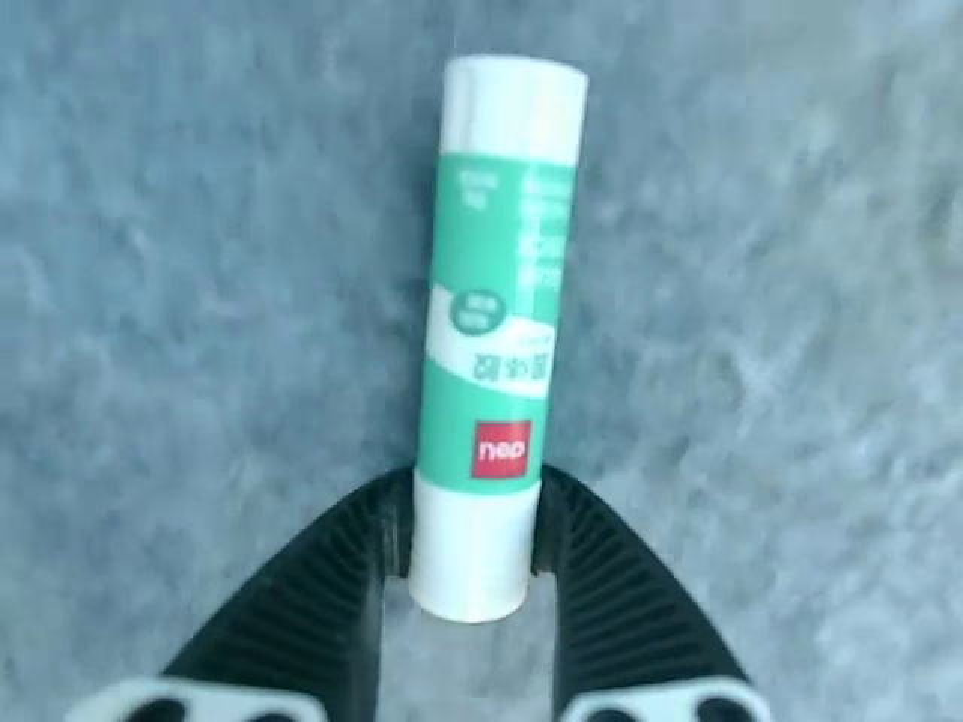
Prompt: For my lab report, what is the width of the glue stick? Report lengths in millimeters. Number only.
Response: 20

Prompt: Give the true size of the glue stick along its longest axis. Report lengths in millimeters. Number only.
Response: 85

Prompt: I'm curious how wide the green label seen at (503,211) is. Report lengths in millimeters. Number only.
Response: 20

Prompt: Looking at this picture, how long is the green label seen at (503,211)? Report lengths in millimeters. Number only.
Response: 49

